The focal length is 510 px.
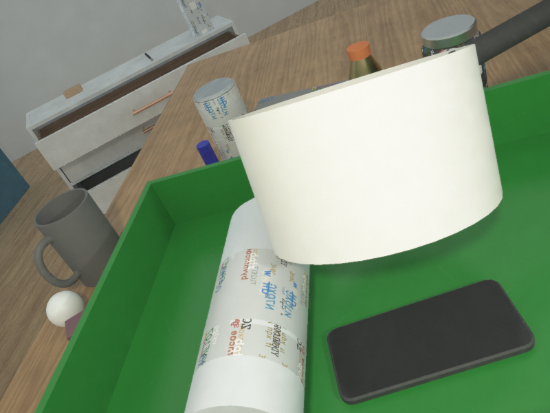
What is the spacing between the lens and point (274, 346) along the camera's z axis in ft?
1.263

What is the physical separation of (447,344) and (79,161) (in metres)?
1.602

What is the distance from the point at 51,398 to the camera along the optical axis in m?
0.433

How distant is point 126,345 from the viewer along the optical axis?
0.548m

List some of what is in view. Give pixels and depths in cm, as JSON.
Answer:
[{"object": "ball", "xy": [64, 307], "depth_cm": 60.0}, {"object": "cylinder", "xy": [207, 152], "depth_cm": 76.7}, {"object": "can", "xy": [218, 110], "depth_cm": 72.5}, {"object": "phone", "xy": [427, 341], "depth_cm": 41.9}]

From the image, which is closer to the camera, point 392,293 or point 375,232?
point 375,232

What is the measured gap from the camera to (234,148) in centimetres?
76.1

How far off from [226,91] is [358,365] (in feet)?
1.431

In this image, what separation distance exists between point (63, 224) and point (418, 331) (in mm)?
424

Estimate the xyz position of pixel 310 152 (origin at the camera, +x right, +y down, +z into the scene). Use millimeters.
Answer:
(23, -36, 340)

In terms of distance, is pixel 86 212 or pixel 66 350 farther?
pixel 86 212

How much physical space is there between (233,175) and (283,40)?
62.7 cm

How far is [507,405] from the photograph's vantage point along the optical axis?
365 mm

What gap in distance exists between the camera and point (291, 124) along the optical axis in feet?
1.112

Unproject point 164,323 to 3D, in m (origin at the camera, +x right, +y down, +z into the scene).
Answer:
(-0.121, 0.128, 0.564)

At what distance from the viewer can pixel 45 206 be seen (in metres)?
0.661

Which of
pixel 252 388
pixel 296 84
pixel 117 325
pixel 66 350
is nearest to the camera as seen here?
pixel 252 388

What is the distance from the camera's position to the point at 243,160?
0.404 meters
